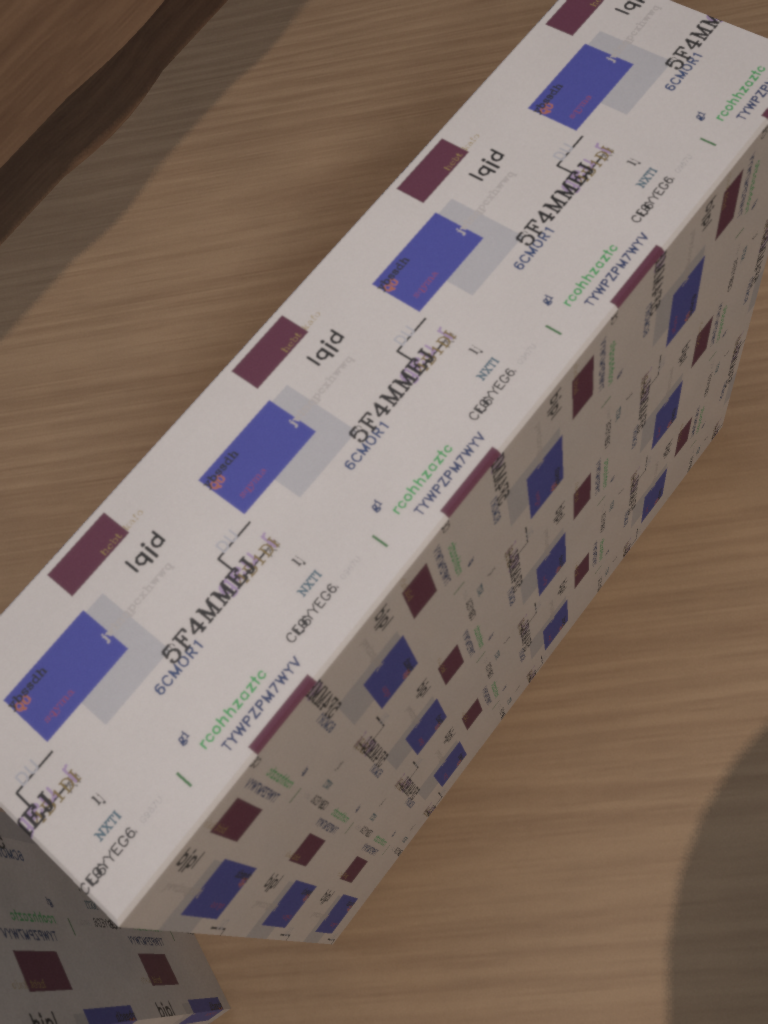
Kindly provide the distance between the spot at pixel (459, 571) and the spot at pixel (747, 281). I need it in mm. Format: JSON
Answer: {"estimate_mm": 124}
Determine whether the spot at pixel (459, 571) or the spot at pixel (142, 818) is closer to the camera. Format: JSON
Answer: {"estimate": "spot at pixel (142, 818)"}
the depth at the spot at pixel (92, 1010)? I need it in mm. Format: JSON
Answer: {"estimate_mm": 226}
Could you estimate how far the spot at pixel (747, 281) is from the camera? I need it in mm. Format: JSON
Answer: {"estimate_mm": 269}
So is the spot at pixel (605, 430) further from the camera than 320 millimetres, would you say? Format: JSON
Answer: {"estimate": false}
